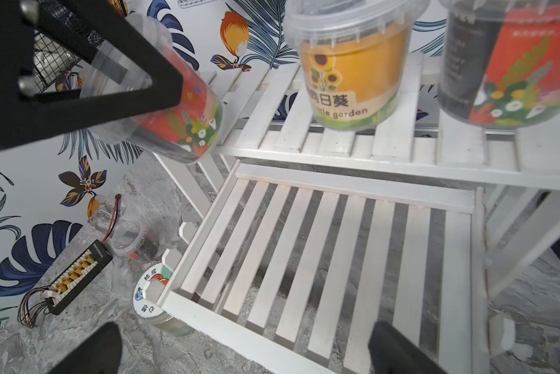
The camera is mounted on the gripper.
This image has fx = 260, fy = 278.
I'm teleoperating. How do I nudge the gripper in its own frame to get to the seed container at pixel column 179, row 120? 4.5 cm left / 5.2 cm up / 10.1 cm forward
With respect to the gripper, is the sunflower tub at pixel column 347, row 71 located on the left or on the right? right
Does the end effector need a leftward or rightward shift to align with the red-label tub at pixel column 530, row 52? right
